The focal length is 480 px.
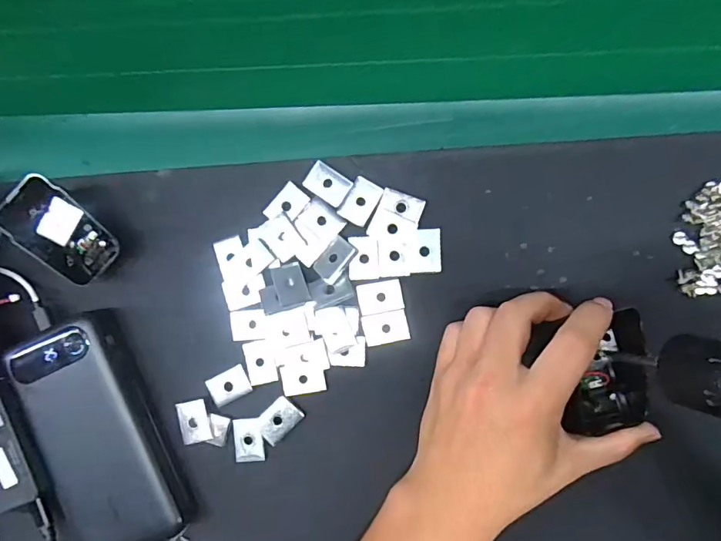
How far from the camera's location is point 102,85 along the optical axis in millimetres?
360

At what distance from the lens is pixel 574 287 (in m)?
0.297

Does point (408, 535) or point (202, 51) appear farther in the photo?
point (202, 51)

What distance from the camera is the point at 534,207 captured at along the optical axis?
30.1 cm

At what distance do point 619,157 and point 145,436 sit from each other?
35.0 centimetres

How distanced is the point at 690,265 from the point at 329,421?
244 millimetres

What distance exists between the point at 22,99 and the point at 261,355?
267mm

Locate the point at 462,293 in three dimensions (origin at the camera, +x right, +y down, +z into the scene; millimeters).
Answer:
(65, 14, 304)

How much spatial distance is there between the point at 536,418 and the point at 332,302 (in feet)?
0.452

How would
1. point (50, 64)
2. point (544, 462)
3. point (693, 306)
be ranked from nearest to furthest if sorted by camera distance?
point (544, 462) → point (693, 306) → point (50, 64)

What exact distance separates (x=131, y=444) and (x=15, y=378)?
0.296ft

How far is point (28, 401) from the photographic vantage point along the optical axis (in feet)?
1.028

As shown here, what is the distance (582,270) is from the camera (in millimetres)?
297

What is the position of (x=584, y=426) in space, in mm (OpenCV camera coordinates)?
(126, 88, 269)

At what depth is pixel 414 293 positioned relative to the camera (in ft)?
1.001

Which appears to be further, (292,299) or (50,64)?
(50,64)

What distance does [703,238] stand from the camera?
11.34 inches

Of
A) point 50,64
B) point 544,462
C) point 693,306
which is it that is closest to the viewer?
point 544,462

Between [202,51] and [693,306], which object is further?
[202,51]

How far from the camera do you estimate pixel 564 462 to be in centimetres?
25.3

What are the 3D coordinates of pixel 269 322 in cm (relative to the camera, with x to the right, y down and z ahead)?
(-6.0, 3.4, 31.2)

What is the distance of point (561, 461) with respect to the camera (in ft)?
0.830

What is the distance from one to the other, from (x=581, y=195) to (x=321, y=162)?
16.6 cm
